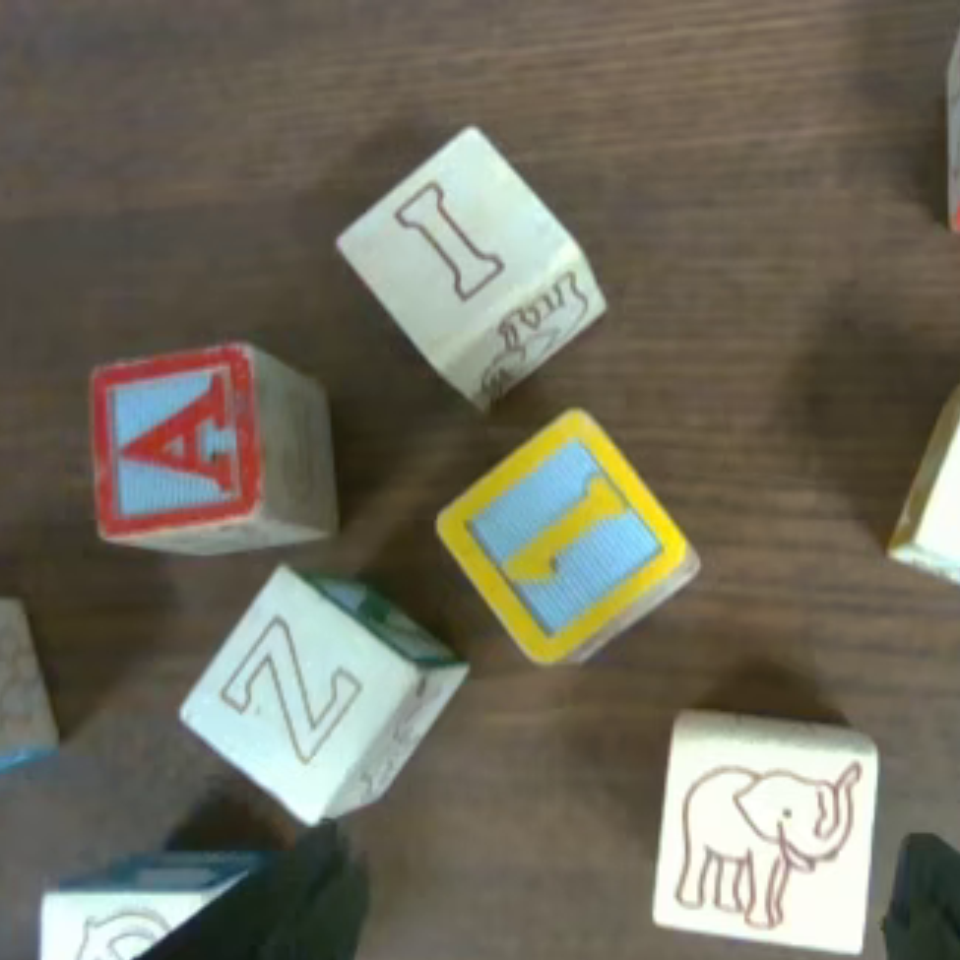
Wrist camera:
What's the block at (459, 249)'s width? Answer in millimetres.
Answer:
39 mm.
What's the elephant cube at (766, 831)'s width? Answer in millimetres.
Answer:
30 mm.
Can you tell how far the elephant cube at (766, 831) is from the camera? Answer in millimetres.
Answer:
140 mm.
